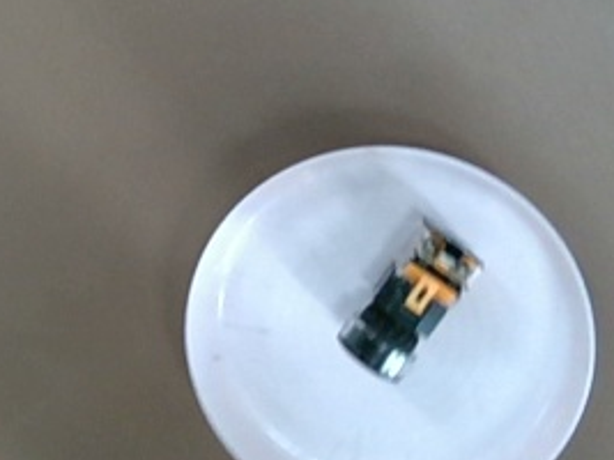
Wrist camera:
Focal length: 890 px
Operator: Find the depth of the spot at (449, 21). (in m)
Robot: 0.386 metres.
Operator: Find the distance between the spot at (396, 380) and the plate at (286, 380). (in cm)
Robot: 6.6 centimetres.
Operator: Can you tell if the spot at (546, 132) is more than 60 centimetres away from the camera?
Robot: No.
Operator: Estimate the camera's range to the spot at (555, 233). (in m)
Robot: 0.384 metres.
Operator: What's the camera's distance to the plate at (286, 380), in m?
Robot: 0.439 metres.
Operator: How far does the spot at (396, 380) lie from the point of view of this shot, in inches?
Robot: 15.6 inches.
